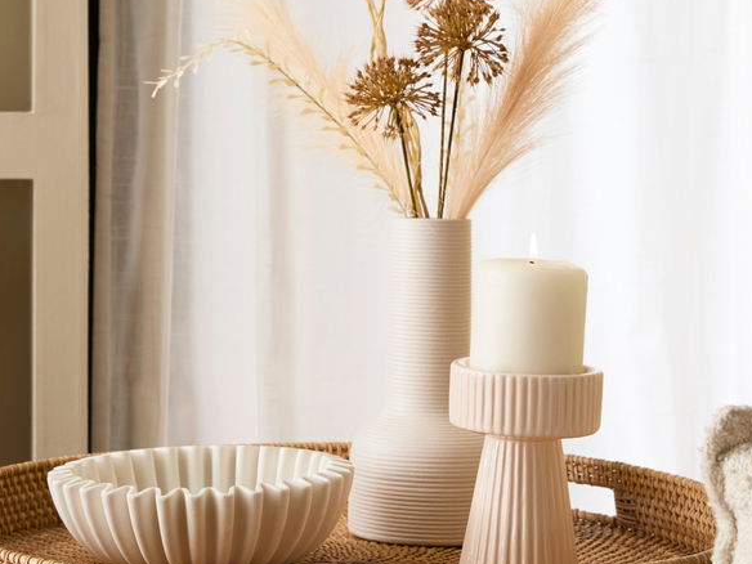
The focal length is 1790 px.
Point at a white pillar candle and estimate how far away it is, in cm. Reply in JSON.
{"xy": [528, 316], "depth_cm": 126.4}
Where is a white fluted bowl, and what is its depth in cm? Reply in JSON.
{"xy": [204, 505], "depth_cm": 120.9}
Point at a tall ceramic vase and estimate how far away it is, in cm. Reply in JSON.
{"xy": [417, 397], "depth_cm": 143.5}
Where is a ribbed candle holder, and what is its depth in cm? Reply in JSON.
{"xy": [522, 468], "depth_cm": 128.1}
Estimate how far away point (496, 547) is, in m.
1.281
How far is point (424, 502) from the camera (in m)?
1.423
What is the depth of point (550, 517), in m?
1.281
